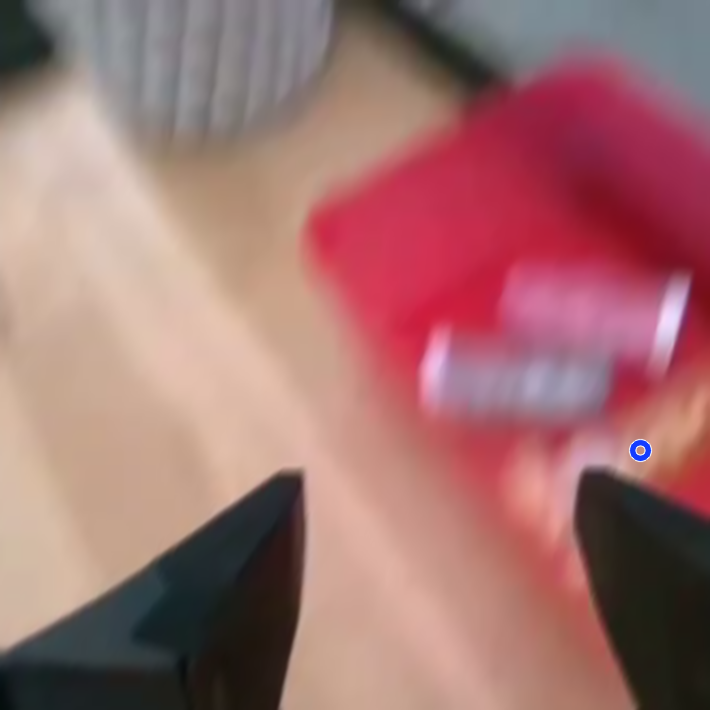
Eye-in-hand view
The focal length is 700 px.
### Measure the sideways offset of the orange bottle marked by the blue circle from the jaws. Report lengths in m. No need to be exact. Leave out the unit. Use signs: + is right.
0.07

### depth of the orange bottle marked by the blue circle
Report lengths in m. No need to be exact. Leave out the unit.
0.22

